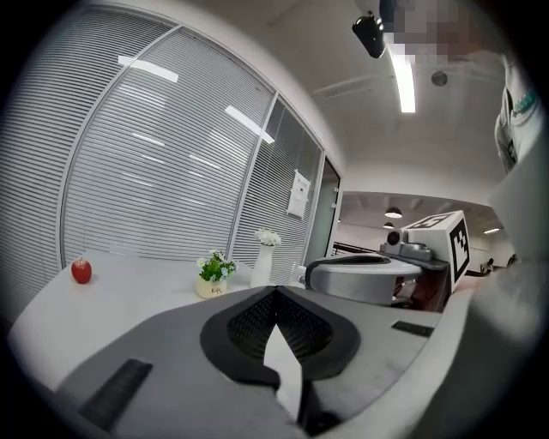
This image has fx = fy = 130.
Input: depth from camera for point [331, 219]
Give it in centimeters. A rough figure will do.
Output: ~253 centimeters.
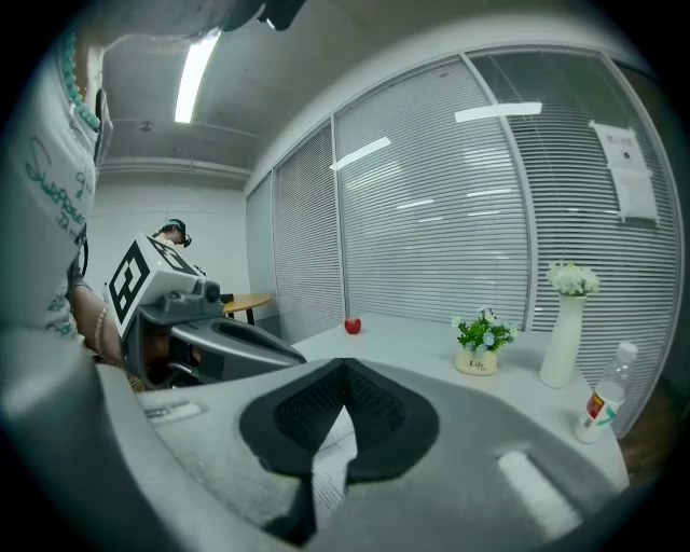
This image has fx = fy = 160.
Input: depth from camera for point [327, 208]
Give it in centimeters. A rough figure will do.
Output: ~129 centimeters.
